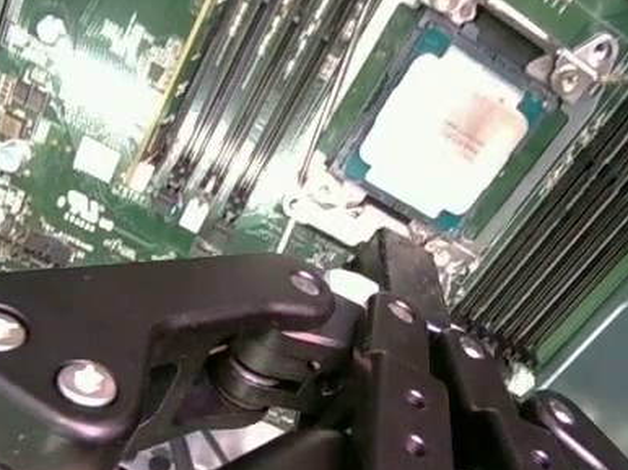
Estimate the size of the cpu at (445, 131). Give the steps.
Actual size ≈ 4.9 cm
Endpoints: (399, 199), (489, 69)
Apparent size = √((489 - 399)² + (199 - 69)²) = 158 px
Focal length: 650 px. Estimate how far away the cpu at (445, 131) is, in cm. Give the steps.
Distance from the camera = focal length × actual size / apparent size = 650 × 4.9 / 158 = 20.2 cm
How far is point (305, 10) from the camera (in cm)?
19.2
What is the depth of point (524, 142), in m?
0.211
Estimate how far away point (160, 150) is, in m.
0.210
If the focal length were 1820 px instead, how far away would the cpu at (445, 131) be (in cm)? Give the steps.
Distance from the camera = focal length × actual size / apparent size = 1820 × 4.9 / 158 = 56.4 cm
